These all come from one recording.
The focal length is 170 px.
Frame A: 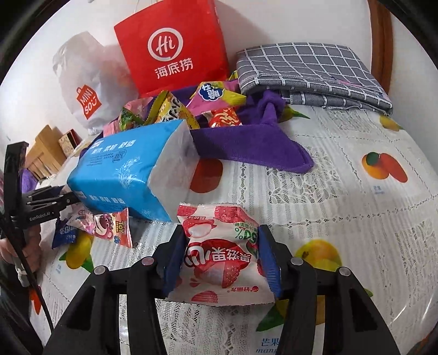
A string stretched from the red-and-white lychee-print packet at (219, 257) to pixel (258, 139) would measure 11.6 centimetres.
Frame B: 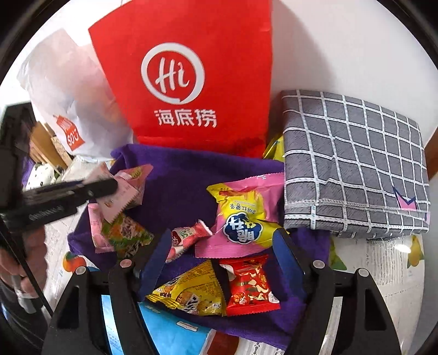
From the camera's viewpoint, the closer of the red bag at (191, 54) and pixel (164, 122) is the red bag at (191, 54).
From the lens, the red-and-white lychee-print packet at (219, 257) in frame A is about 8.7 centimetres away.
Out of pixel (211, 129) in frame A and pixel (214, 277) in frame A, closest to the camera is pixel (214, 277) in frame A.
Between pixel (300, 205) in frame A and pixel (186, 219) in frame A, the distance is 9.3 centimetres.
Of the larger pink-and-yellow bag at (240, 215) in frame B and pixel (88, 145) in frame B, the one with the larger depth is pixel (88, 145) in frame B.
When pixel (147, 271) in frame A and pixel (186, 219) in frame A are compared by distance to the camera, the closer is pixel (147, 271) in frame A.
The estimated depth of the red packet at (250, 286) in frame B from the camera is 14.3 centimetres.
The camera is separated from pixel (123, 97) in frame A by 34.2 centimetres.
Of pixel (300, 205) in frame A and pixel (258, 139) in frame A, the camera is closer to pixel (300, 205) in frame A.
